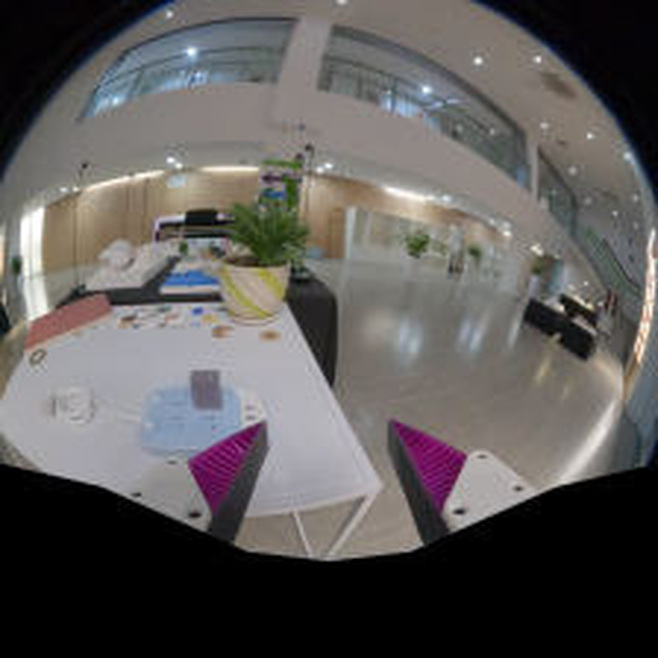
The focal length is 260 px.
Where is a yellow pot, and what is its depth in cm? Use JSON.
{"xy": [259, 271], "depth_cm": 52.9}
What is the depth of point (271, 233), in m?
0.52
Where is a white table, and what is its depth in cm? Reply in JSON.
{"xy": [118, 398], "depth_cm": 29.5}
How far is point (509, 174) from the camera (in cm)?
416.0
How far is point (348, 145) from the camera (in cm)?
314.0
